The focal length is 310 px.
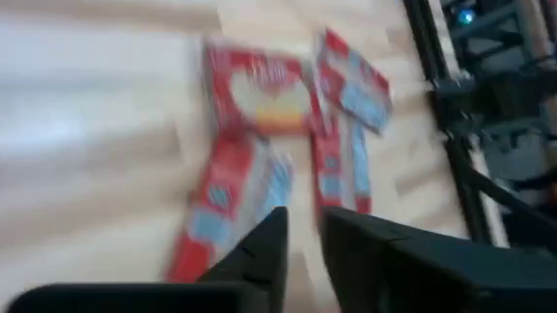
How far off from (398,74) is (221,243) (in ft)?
1.478

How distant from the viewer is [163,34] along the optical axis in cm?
33.0

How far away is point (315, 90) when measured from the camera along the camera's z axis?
0.442 m

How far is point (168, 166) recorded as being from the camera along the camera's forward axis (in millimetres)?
304

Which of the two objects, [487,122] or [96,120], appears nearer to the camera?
[96,120]

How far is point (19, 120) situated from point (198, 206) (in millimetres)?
159

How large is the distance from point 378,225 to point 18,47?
0.298m

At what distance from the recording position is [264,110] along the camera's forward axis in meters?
0.385

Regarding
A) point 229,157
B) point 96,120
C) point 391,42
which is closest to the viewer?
point 96,120

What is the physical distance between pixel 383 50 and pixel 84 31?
18.19 inches

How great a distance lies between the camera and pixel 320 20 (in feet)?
1.529

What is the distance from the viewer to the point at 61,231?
235 mm

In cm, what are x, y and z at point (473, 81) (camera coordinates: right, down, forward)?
(36.5, -14.0, 59.1)

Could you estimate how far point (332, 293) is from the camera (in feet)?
1.374

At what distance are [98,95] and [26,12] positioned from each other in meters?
0.080

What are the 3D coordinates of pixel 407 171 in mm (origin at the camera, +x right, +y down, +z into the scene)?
(230, 27, 557)

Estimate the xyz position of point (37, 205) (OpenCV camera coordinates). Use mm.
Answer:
(-182, 37, 229)

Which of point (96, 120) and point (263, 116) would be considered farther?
point (263, 116)

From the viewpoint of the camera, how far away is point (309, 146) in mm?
429

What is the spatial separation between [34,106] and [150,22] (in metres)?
0.141

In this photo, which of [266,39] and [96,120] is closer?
[96,120]

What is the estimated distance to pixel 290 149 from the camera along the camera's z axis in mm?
410

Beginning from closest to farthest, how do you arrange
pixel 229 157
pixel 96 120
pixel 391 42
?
pixel 96 120 → pixel 229 157 → pixel 391 42
